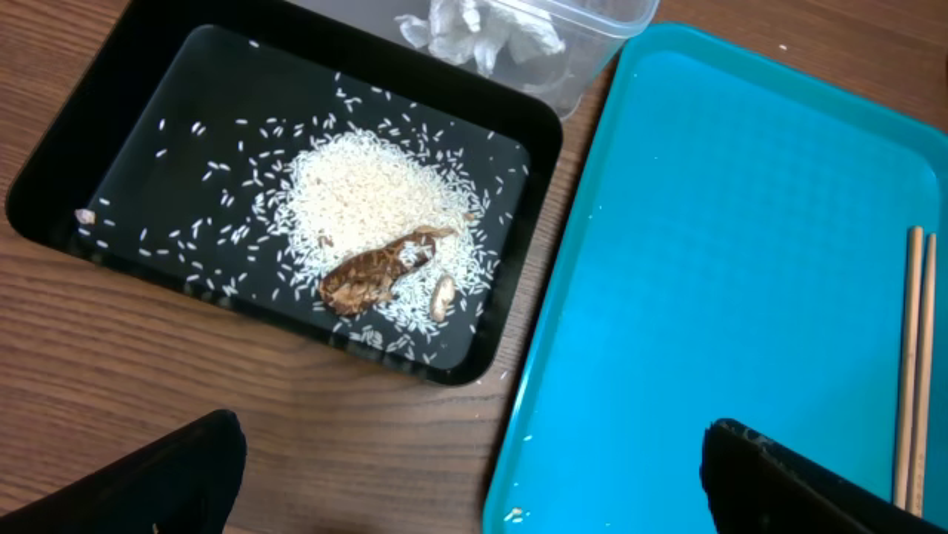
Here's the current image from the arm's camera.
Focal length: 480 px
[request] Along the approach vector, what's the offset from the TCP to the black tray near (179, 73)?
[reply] 26.3cm
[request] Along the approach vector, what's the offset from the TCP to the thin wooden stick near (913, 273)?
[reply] 25.4cm
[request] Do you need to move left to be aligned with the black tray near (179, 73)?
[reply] yes
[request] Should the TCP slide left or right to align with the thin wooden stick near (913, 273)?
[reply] right
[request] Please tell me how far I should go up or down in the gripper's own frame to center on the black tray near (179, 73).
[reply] up: 4.9cm
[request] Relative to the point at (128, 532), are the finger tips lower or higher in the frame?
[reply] higher
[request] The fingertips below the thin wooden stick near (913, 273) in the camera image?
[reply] yes
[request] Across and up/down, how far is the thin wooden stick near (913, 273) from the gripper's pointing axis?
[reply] right: 33.3cm / down: 9.1cm
